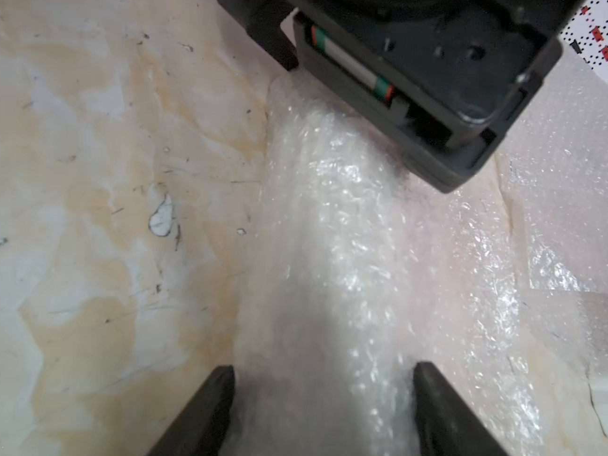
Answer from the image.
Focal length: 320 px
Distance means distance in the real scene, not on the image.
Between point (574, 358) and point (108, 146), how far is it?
40.8cm
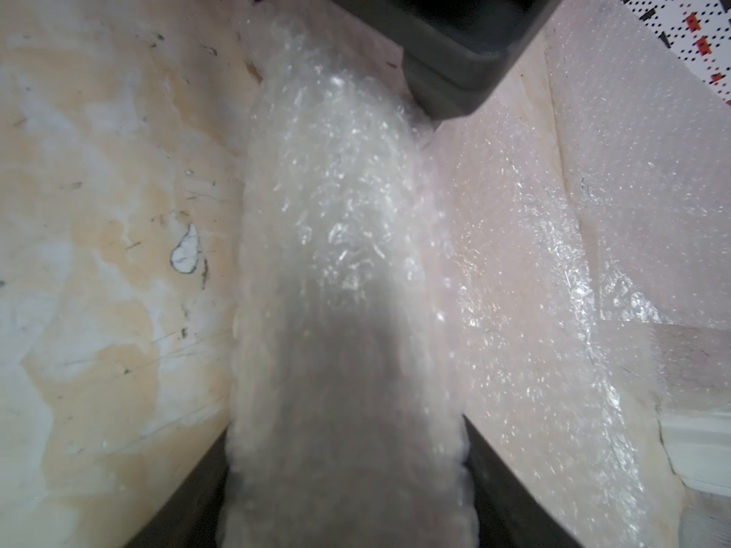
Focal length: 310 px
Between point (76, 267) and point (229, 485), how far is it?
7.4cm
